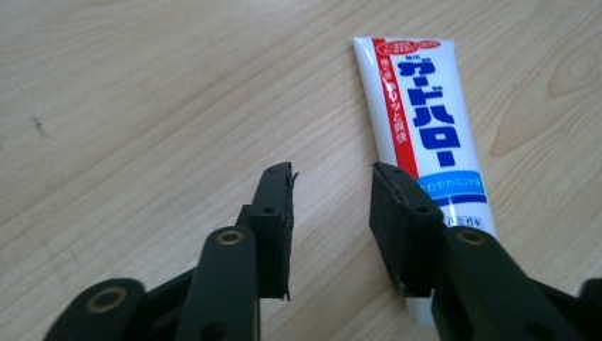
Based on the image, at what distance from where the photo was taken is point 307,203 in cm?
15.5

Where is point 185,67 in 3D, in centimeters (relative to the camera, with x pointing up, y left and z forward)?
(6.2, 6.9, 18.3)

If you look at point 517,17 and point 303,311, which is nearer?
point 303,311

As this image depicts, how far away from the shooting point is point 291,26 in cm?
19.4

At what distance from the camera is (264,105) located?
17.4 centimetres

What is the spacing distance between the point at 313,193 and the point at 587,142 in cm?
15.3

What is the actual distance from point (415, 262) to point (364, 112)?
0.363ft

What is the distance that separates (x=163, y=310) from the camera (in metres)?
0.064

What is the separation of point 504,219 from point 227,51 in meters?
0.179

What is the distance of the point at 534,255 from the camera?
147mm

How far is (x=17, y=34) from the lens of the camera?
191mm

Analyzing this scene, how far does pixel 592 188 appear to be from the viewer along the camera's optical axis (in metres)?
0.158

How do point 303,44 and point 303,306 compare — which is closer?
point 303,306

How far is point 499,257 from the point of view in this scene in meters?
0.063

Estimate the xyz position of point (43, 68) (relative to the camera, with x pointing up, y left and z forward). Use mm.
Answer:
(61, 154, 183)

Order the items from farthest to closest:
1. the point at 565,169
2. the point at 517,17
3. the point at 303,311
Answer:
the point at 517,17, the point at 565,169, the point at 303,311

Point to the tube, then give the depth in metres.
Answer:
[426, 134], 0.136 metres
